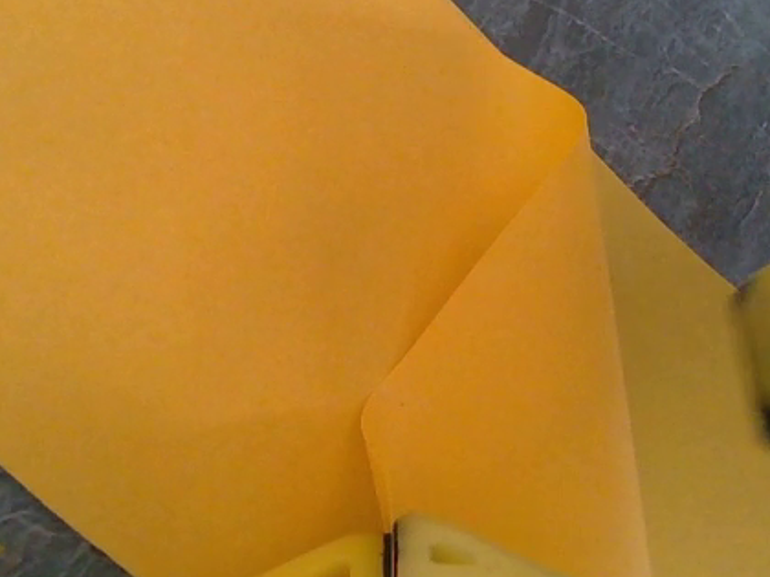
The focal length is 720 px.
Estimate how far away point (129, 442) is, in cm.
8.7
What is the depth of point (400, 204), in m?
0.11
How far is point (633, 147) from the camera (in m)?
0.13
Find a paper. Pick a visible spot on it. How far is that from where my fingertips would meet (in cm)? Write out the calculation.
Where the fingertips would meet: at (403, 561), depth ≈ 9.4 cm
Paper: at (186, 184), depth ≈ 9.6 cm
Forward = object depth − fingertip depth = 9.6 − 9.4 = 0.2 cm
Right of the fingertips ≈ -2.9 cm
Down from the fingertips ≈ -4.9 cm
Total distance = √(forward² + right² + down²) = √(0.2² + (-2.9)² + (-4.9)²) = 5.7 cm
